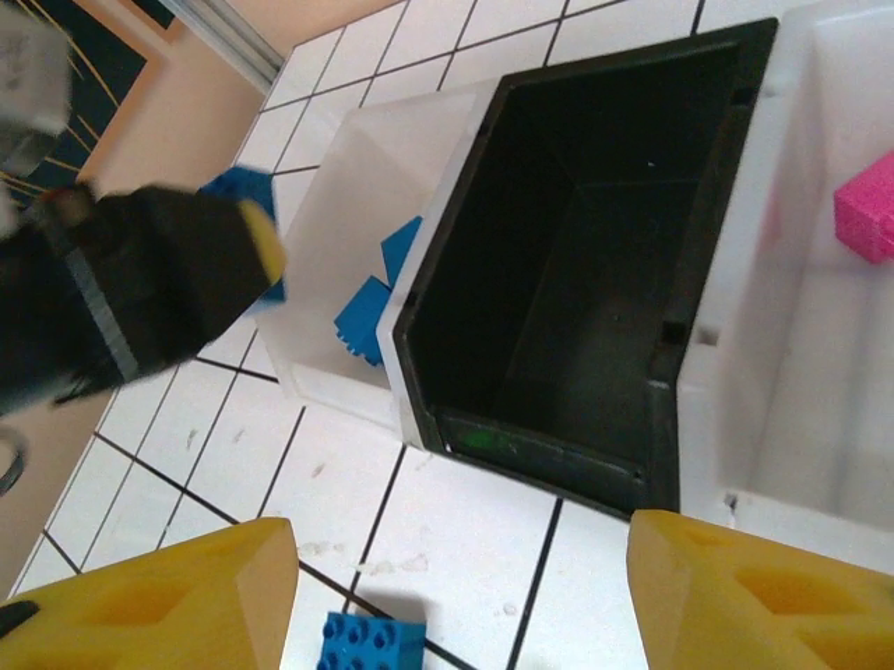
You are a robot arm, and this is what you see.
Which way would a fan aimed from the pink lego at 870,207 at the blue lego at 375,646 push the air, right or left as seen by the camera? left
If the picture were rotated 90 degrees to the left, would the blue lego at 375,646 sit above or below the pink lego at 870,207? below
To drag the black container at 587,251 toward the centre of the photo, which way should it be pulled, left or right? left
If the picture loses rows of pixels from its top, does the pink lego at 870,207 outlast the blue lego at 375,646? no
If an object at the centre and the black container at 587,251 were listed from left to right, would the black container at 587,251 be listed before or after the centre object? after
